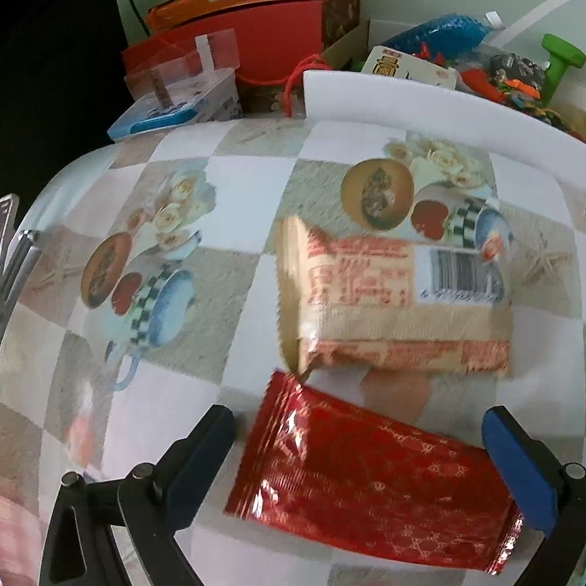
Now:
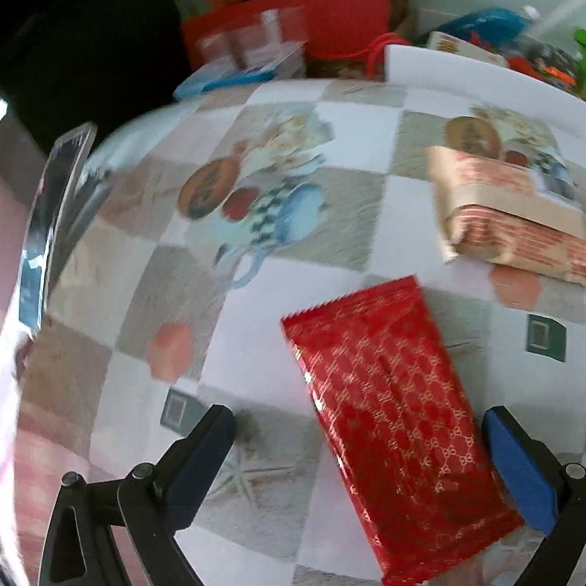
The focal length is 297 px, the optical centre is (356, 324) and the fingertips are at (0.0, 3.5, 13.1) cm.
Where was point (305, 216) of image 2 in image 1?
[174, 314]
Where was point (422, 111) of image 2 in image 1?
[321, 158]
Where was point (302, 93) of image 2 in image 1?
[200, 145]
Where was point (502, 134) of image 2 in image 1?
[418, 179]
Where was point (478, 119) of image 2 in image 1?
[391, 161]
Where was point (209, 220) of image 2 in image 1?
[102, 310]
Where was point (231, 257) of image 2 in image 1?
[116, 355]
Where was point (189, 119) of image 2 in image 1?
[101, 179]
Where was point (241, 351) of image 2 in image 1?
[125, 450]
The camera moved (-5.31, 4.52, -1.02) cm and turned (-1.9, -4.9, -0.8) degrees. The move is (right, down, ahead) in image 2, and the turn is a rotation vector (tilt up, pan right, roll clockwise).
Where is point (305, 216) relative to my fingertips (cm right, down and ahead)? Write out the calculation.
Same point in image 1: (174, 314)
Lens distortion: too large to triangulate
Depth ≈ 14.6 cm
Right of the camera ≈ -2.6 cm
Down from the camera ≈ -5.6 cm
From the fingertips = (right, down, depth) - fingertips = (-2.6, -5.6, 14.6) - (0.0, 3.5, 13.1) = (-2.6, -9.1, 1.5) cm
Between the fingers? no
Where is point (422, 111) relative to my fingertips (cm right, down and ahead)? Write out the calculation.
Same point in image 1: (321, 158)
Lens distortion: too large to triangulate
Depth ≈ 16.8 cm
Right of the camera ≈ 4.7 cm
Down from the camera ≈ -15.2 cm
From the fingertips = (right, down, depth) - fingertips = (4.7, -15.2, 16.8) - (0.0, 3.5, 13.1) = (4.7, -18.7, 3.7) cm
Between the fingers? no
